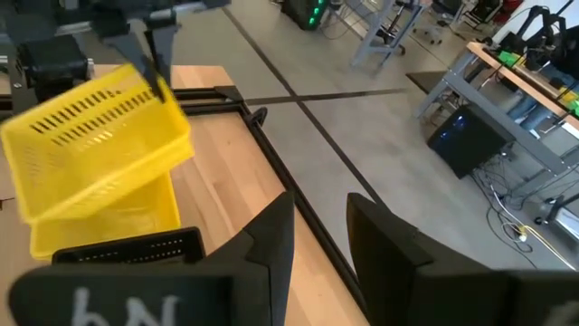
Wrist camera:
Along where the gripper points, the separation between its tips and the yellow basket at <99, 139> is 22.2 centimeters.
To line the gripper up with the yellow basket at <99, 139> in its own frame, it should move 22.9 centimeters left and 4.0 centimeters down.
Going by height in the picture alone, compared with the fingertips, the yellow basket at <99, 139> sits higher.
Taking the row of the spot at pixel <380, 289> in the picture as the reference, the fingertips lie above it.
